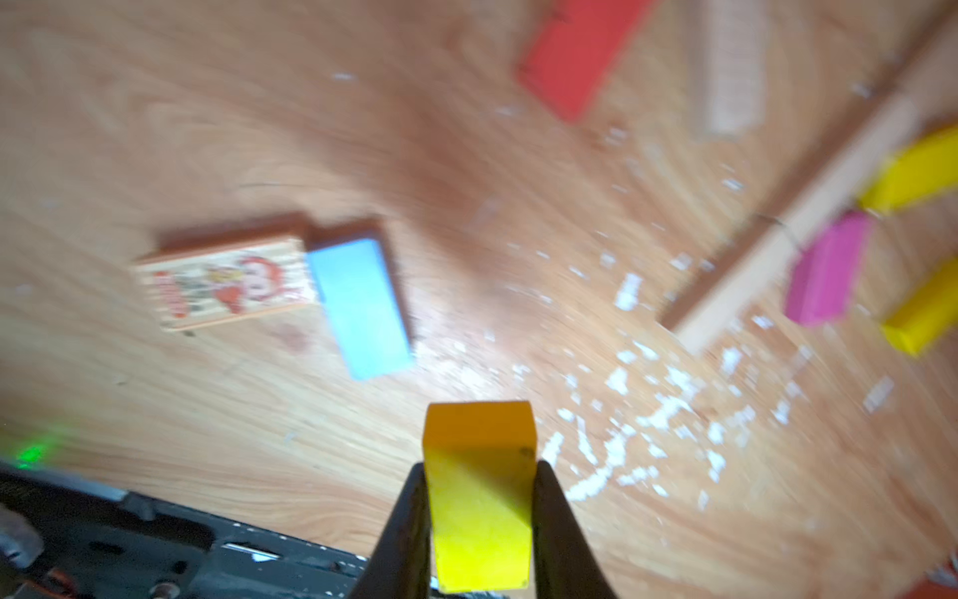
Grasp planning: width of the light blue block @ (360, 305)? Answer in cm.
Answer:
Approximately 3.1 centimeters.
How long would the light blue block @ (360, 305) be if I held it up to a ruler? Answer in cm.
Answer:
My estimate is 6.1 centimeters.
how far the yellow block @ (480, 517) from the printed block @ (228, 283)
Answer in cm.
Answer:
I'd say 12.6 centimeters.
